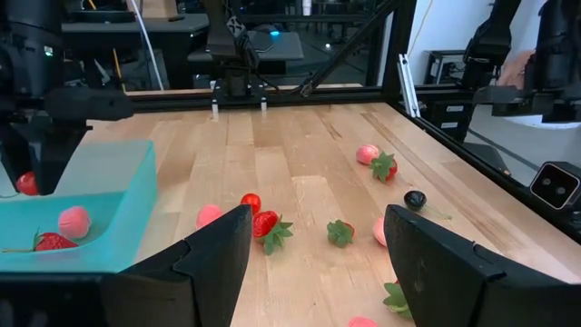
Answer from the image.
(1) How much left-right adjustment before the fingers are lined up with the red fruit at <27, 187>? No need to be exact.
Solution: 272mm left
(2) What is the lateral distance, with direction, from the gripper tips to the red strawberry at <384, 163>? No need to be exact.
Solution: 112mm right
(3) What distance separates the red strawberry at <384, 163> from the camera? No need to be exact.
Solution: 397mm
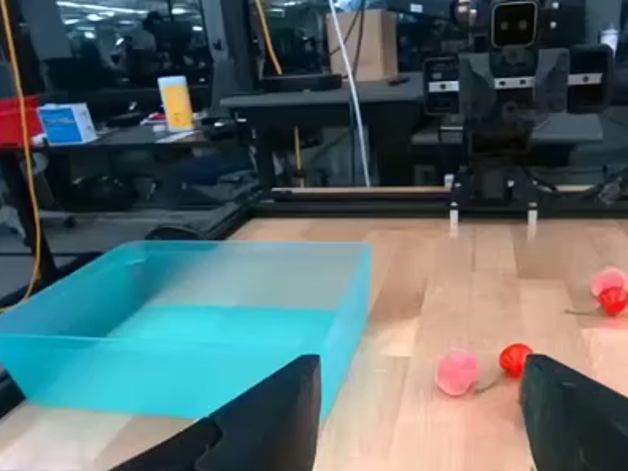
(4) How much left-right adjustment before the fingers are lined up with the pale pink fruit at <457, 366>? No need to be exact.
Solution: 45mm right
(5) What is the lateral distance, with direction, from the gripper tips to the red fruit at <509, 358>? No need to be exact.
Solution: 86mm right
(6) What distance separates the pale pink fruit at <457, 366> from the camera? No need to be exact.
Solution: 365mm
